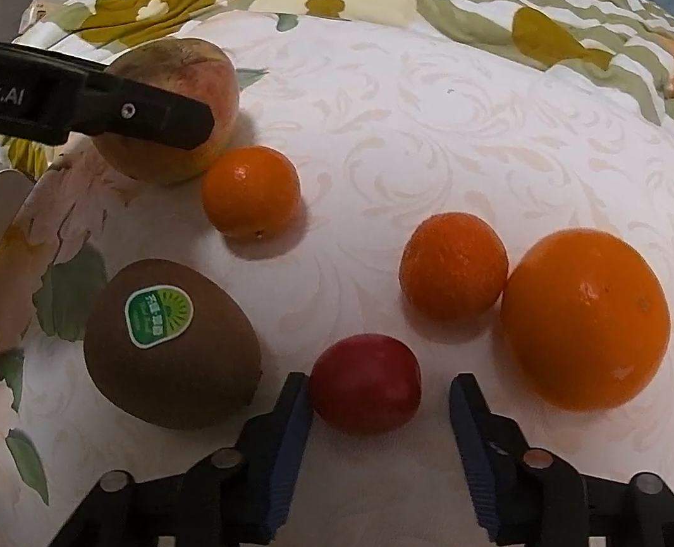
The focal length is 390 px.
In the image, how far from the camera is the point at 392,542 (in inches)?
3.98

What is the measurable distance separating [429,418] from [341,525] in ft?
0.15

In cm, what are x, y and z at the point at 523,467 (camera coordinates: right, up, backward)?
(3.7, -3.9, -6.5)

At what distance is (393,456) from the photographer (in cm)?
11.4

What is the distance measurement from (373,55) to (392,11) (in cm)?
41.7

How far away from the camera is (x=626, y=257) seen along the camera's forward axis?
9.0cm

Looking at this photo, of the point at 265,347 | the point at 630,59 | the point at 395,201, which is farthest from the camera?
the point at 630,59

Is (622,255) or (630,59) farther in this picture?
(630,59)

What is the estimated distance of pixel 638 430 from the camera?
0.335ft

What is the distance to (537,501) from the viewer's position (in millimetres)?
57

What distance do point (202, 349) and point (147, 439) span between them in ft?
0.19

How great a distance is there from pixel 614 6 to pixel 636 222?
0.84 metres

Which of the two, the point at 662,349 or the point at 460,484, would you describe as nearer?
the point at 662,349

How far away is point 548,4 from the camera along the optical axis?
56.6cm

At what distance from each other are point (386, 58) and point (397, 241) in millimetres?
126

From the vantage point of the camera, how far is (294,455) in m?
0.09

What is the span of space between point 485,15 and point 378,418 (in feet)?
2.04

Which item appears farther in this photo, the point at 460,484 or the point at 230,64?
the point at 230,64

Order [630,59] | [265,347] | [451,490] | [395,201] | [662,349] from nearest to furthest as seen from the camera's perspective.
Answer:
[662,349], [451,490], [265,347], [395,201], [630,59]

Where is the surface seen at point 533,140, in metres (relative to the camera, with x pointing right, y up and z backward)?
(0.094, 0.066, -0.164)

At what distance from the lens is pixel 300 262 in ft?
0.48

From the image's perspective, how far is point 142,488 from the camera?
0.215 feet

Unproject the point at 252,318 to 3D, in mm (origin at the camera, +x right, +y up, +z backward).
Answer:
(-31, -16, -140)
